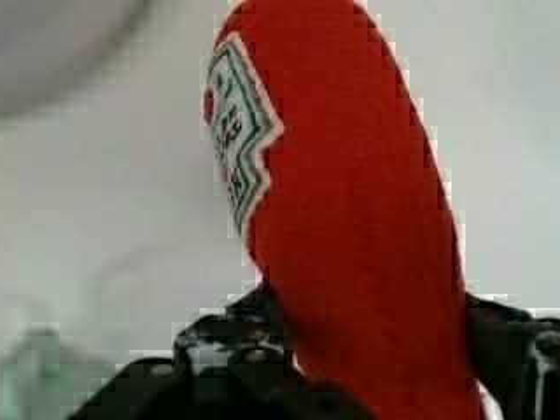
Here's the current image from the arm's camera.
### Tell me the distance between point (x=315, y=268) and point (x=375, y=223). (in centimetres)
2

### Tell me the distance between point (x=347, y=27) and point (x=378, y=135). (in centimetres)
3

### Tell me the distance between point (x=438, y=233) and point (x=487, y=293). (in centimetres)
16

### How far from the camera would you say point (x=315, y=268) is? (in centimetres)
13

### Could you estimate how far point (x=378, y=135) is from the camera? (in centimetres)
14

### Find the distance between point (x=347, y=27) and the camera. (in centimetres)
14

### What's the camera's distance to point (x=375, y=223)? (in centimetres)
13

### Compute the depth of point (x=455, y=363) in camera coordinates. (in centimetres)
14

